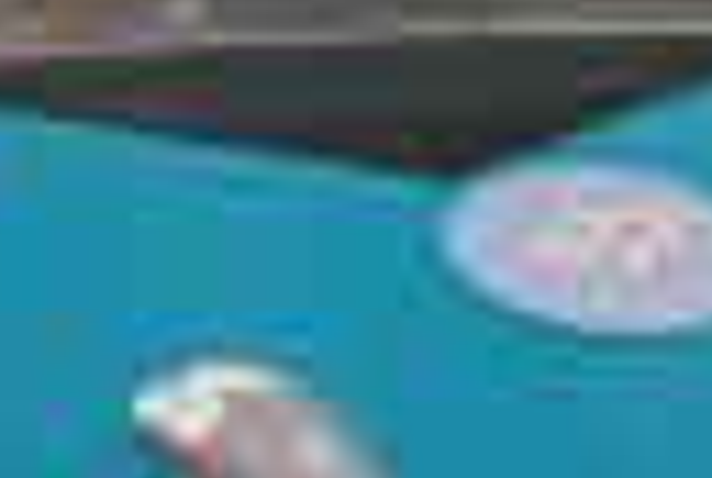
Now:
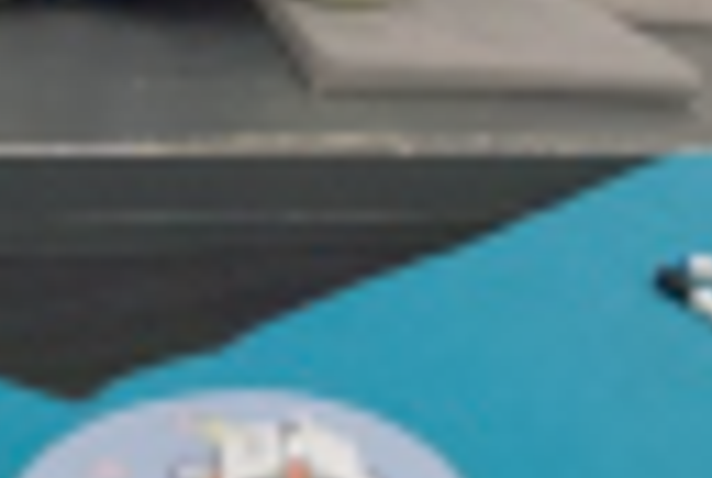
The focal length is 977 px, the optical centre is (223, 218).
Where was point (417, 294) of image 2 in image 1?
[669, 118]
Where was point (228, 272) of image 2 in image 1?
[500, 133]
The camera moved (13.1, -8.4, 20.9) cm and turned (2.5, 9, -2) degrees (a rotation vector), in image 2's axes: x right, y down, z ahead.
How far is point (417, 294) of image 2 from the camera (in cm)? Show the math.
Same point in image 1: (669, 118)
Lens distortion: too large to triangulate
Depth by eye ~ 58.9 cm
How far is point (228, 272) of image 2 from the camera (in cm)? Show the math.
Same point in image 1: (500, 133)
Lens distortion: too large to triangulate
Depth by eye ~ 83.5 cm
